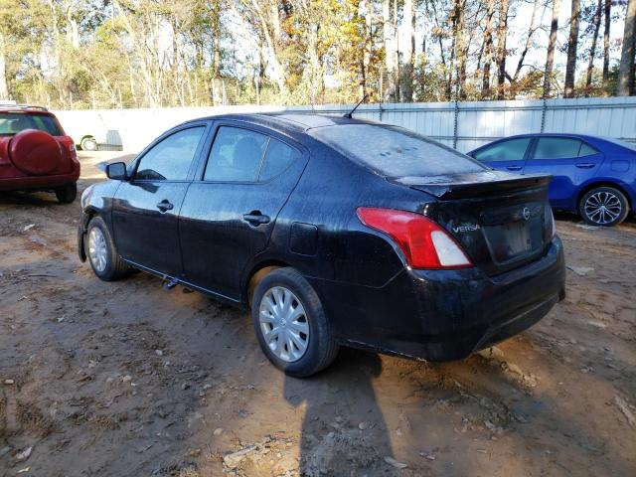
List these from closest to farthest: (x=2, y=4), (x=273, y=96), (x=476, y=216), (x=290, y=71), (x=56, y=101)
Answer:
(x=476, y=216) → (x=273, y=96) → (x=290, y=71) → (x=2, y=4) → (x=56, y=101)

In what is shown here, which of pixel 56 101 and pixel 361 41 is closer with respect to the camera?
pixel 361 41

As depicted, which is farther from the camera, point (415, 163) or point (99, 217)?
point (99, 217)

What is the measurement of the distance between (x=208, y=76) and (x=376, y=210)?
41986mm

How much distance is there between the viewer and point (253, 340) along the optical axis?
11.8 feet

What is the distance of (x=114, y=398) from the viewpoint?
2898mm

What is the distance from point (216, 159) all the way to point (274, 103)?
2111 centimetres

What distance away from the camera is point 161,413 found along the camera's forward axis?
8.99ft

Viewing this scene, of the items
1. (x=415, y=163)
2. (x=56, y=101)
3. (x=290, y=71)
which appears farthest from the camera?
(x=56, y=101)

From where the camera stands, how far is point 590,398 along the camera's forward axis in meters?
2.84

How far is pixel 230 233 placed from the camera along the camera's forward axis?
3273 millimetres

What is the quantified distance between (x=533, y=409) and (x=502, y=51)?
2466 cm

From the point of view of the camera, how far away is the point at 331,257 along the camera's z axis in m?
2.66

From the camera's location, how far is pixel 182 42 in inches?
1490

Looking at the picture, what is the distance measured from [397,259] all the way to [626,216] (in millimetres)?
6506

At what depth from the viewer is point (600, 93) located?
20156mm

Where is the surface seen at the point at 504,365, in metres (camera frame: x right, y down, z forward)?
(1.18, 0.80, 3.17)

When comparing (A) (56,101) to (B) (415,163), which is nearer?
(B) (415,163)

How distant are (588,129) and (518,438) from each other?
39.1ft

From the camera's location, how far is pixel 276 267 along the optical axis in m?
3.10

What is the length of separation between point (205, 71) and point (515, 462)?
42678 mm

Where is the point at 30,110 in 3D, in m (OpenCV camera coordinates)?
(-5.07, -2.25, 8.84)

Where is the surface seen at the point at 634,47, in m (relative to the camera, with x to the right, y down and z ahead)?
(10.88, -6.57, 17.23)
